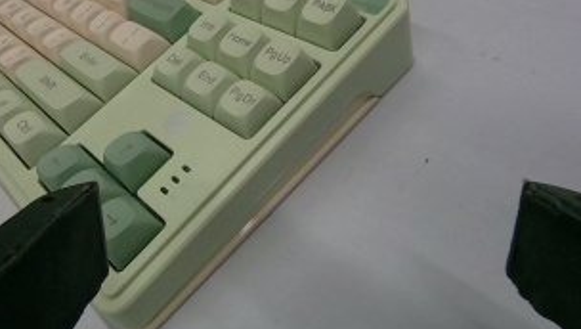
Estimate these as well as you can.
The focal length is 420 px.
When you look at this picture and think about how far things are from the camera, which would you say is nearer, pixel (457,96) or pixel (197,291)?
Answer: Pixel (197,291).
If you measured straight from pixel (537,280) to pixel (444,64) with a ruler, what would you get?
Answer: ~119 millimetres.
Give me the range from the camera to pixel (537,280).
Answer: ~82 millimetres.
How far from the camera would you say pixel (278,148) is?
Answer: ~136 millimetres.
